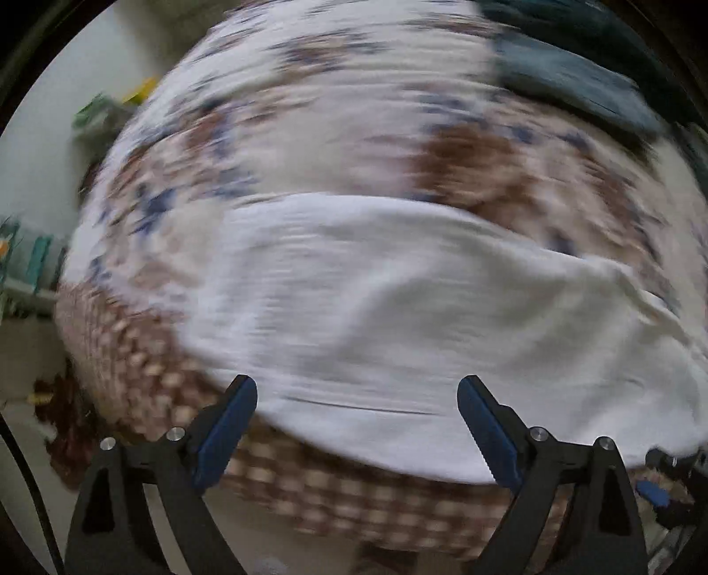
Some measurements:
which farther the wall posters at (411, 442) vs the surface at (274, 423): Can't see any wall posters
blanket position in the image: (336, 111)
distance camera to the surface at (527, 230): 21.9 cm
